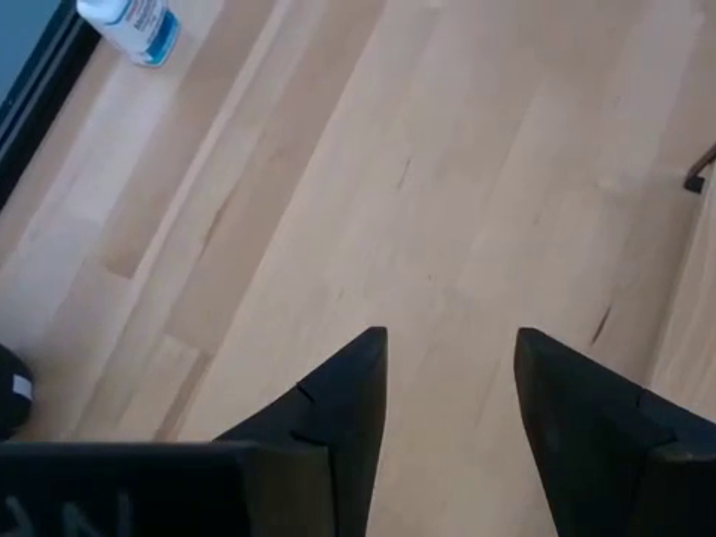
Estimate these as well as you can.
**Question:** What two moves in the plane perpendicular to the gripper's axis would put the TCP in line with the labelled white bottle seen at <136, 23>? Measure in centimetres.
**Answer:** 22.7 centimetres to the left / 11.3 centimetres up

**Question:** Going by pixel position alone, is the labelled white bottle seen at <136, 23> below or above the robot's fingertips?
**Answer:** above

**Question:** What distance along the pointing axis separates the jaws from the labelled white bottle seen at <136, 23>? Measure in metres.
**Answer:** 0.328 metres

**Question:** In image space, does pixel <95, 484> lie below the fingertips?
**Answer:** yes

